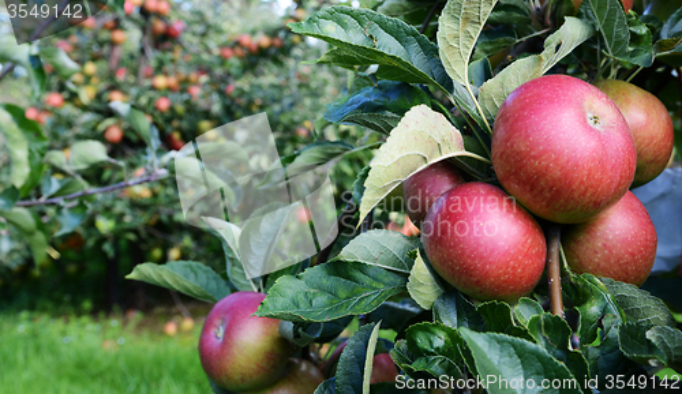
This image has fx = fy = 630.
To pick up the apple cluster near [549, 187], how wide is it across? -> 12.0 cm
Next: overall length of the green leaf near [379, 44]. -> 8.0 cm
